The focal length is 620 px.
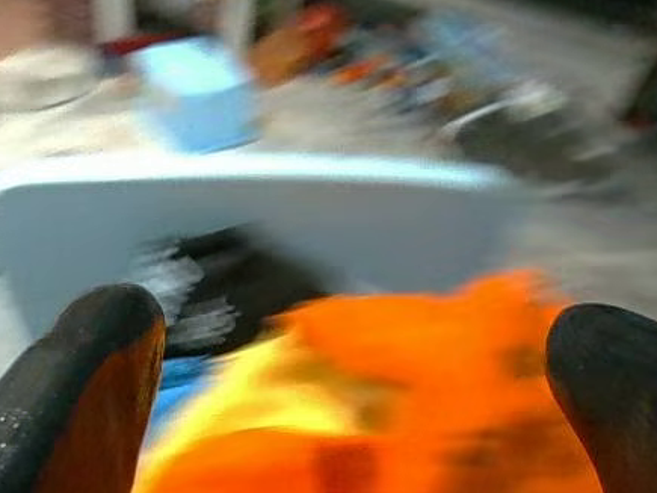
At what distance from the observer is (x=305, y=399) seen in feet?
0.898

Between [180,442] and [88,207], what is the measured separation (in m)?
0.198

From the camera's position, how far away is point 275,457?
20.9 cm

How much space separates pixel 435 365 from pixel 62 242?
0.922 feet

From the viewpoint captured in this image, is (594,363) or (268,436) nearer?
(594,363)

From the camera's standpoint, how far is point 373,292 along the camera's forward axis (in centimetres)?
48.2

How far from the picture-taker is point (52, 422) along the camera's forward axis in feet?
0.202

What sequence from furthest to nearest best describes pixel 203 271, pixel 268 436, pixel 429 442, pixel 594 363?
1. pixel 203 271
2. pixel 268 436
3. pixel 429 442
4. pixel 594 363

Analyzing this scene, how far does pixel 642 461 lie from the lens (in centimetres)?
7.5

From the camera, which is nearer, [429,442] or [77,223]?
[429,442]

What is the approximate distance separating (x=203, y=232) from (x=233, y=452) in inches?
8.52

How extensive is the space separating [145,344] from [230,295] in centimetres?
29.4

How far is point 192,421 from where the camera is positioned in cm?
25.8

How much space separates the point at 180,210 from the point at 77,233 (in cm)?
6.5

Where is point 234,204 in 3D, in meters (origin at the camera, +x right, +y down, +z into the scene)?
(-0.061, -0.027, 0.407)

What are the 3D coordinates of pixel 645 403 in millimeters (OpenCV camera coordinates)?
(39, 19, 74)

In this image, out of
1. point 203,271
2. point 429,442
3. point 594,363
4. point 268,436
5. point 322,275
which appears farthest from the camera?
point 322,275

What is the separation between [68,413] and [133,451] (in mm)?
25

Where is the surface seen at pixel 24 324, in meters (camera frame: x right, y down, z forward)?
(-0.203, 0.052, 0.407)

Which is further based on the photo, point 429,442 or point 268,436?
point 268,436

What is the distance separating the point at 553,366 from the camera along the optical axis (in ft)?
0.329

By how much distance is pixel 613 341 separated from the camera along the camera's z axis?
0.277 ft

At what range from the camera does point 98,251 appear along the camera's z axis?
396mm
